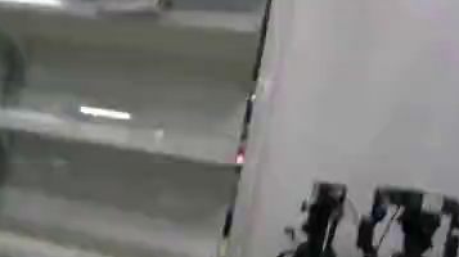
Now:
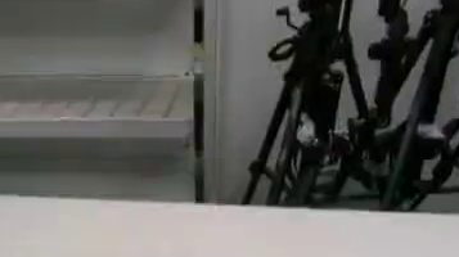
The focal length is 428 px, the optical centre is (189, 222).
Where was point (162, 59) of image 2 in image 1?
[196, 244]
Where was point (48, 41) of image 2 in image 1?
[115, 213]
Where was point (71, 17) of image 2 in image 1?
[137, 201]
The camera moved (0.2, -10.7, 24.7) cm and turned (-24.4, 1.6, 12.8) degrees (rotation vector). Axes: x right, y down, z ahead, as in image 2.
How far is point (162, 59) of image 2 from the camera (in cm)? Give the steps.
In image 1: (196, 244)
Lens distortion: small
With the camera's turn undone = (196, 244) rotated by (24.4, -1.6, -12.8) degrees = (167, 55)
Shift in x = 167 - 162 = 5 px, too small to triangulate
Depth: about 112.0 cm
